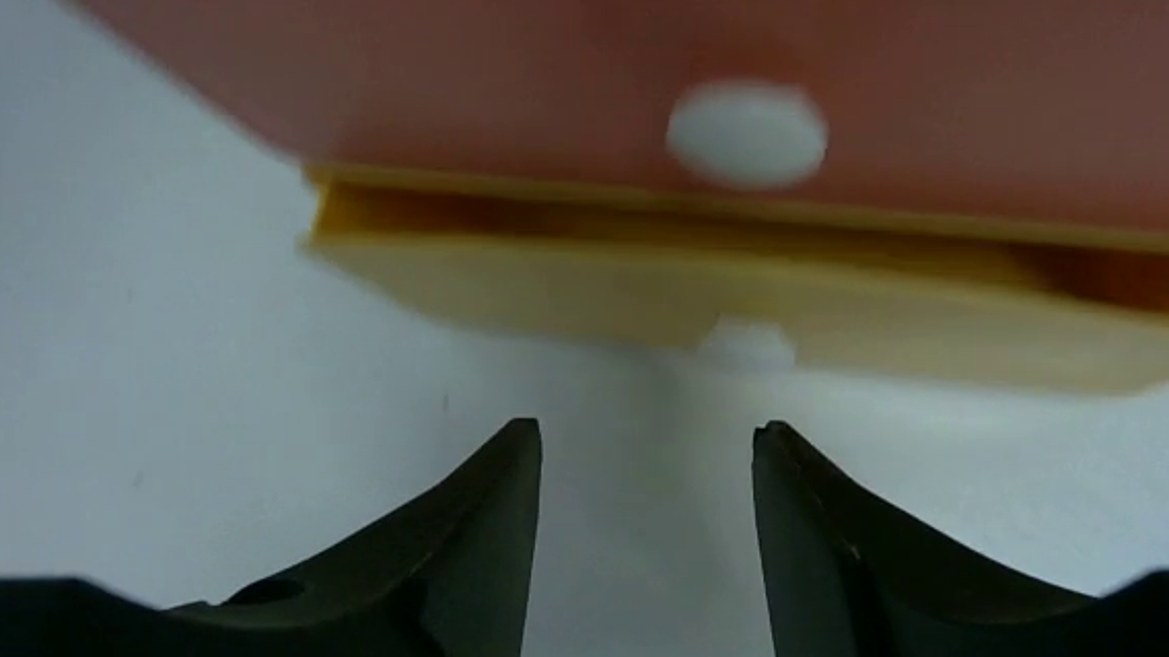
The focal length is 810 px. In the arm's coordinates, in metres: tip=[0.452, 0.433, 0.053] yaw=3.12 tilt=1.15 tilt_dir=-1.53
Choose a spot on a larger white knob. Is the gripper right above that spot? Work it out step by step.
Larger white knob: at (748, 132)
Going straight down, the gripper lands at: (681, 476)
Gap right in the picture ≈ 0.020 m
Gap up in the picture ≈ 0.030 m
Picture right, in the arm's axes = (cos(yaw), sin(yaw)) = (cos(3.12), sin(3.12)) = (-1.000, 0.022)
Picture up, in the arm's axes = (-sin(yaw), cos(yaw)) = (-0.022, -1.000)
Move = gap right * picture right + gap up * picture up = 0.020 * (-1.000, 0.022) + 0.030 * (-0.022, -1.000) = (-0.021, -0.030) m
Target = tip + move = (0.452, 0.433) + (-0.021, -0.030) = (0.431, 0.403) m
Length of the move = sqrt((-0.021)^2 + (-0.030)^2) = 0.037 m
Lined up (within 0.02 m)? 0.037 >= 0.02, so no
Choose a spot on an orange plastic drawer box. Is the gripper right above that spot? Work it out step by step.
Orange plastic drawer box: at (503, 5)
Going straight down, the gripper lands at: (681, 476)
Gap right in the picture ≈ -0.007 m
Gap up in the picture ≈ 0.042 m
Picture right, in the arm's axes = (cos(yaw), sin(yaw)) = (cos(3.12), sin(3.12)) = (-1.000, 0.022)
Picture up, in the arm's axes = (-sin(yaw), cos(yaw)) = (-0.022, -1.000)
Move = gap right * picture right + gap up * picture up = -0.007 * (-1.000, 0.022) + 0.042 * (-0.022, -1.000) = (0.006, -0.042) m
Target = tip + move = (0.452, 0.433) + (0.006, -0.042) = (0.458, 0.391) m
Length of the move = sqrt(0.006^2 + (-0.042)^2) = 0.042 m
Lined up (within 0.02 m)? 0.042 >= 0.02, so no
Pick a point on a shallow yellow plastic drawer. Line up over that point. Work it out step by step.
Shallow yellow plastic drawer: at (606, 289)
Going straight down, the gripper lands at: (681, 476)
Gap right in the picture ≈ -0.010 m
Gap up in the picture ≈ 0.033 m
Picture right, in the arm's axes = (cos(yaw), sin(yaw)) = (cos(3.12), sin(3.12)) = (-1.000, 0.022)
Picture up, in the arm's axes = (-sin(yaw), cos(yaw)) = (-0.022, -1.000)
Move = gap right * picture right + gap up * picture up = -0.010 * (-1.000, 0.022) + 0.033 * (-0.022, -1.000) = (0.009, -0.033) m
Target = tip + move = (0.452, 0.433) + (0.009, -0.033) = (0.461, 0.400) m
Length of the move = sqrt(0.009^2 + (-0.033)^2) = 0.034 m
Lined up before the move (within 0.02 m)? 0.034 >= 0.02, so no
